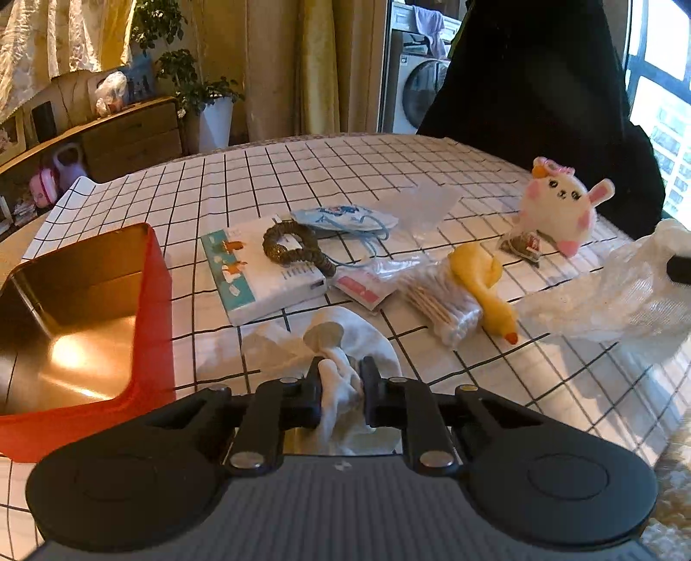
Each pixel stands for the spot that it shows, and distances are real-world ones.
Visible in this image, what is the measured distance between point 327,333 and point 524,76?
744mm

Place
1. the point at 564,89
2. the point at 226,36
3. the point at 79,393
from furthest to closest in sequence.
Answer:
the point at 226,36
the point at 564,89
the point at 79,393

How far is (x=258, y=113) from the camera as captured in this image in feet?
5.013

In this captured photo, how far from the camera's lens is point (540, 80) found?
50.2 centimetres

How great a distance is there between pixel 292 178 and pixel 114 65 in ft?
5.190

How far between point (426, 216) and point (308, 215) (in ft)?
0.478

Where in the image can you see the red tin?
(65, 328)

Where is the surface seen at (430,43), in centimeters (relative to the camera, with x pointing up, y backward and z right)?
(142.2, -143.7, 51.0)

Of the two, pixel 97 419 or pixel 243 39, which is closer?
pixel 97 419

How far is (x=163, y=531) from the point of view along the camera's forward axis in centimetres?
3.6

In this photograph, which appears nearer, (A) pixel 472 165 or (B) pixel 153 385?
(B) pixel 153 385

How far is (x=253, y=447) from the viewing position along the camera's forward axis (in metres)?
0.063

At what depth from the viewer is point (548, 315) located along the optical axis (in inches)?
9.07

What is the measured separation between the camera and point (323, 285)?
0.271 m

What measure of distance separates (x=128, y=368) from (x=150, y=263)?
0.088 meters

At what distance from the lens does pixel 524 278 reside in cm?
30.4

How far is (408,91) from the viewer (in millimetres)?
1587

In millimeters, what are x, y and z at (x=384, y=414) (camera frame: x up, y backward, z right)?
(-38, -92, 13)
